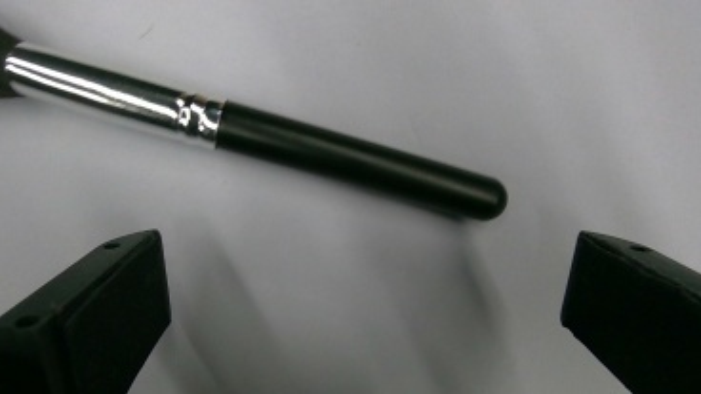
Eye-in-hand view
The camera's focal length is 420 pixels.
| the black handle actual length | 7 centimetres. |
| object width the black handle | 1 centimetre. |
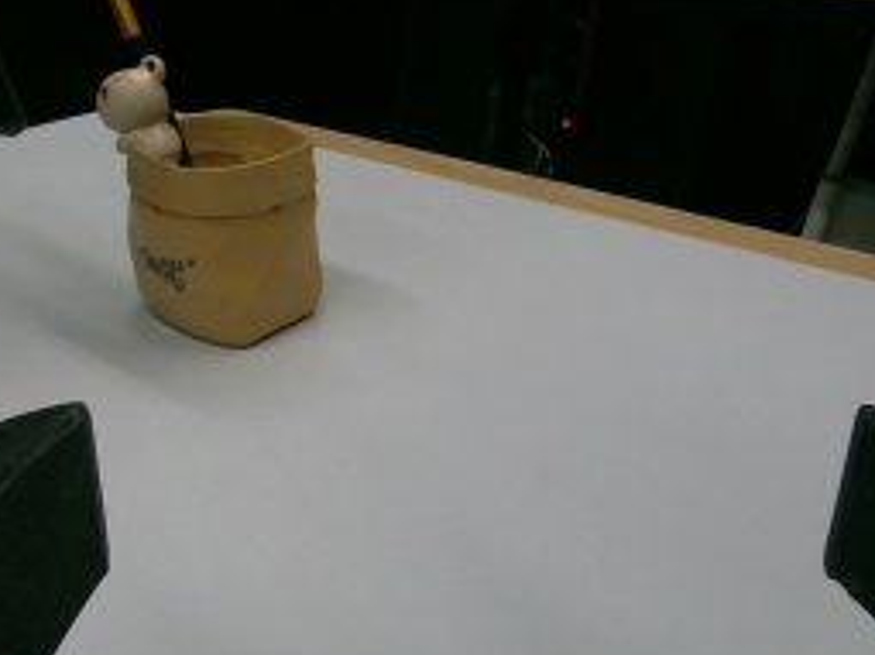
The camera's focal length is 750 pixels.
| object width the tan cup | 8 centimetres. |
